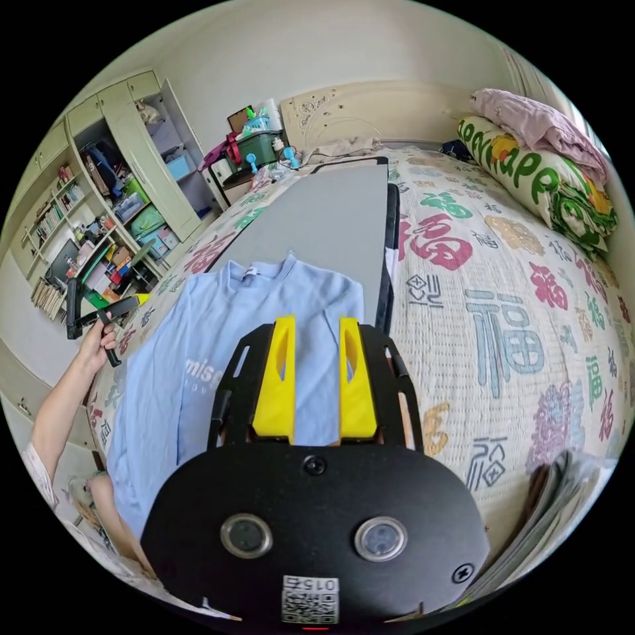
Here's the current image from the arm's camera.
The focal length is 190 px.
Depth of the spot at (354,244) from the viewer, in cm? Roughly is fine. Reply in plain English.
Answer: In this image, the depth of the spot at (354,244) is roughly 49 centimetres.
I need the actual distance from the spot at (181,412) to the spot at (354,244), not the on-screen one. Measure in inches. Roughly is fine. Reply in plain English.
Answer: Taking depth into account, the spot at (181,412) and the spot at (354,244) are 24 inches apart.
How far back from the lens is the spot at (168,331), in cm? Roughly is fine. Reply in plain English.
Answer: From the lens, the spot at (168,331) is about 52 centimetres away.
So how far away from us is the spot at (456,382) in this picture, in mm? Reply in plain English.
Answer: From the viewpoint of this photo, the spot at (456,382) is 265 millimetres away.
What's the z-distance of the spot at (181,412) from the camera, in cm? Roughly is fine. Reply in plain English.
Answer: From the viewpoint of this photo, the spot at (181,412) is 33 centimetres away.
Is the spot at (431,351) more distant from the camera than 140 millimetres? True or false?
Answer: True
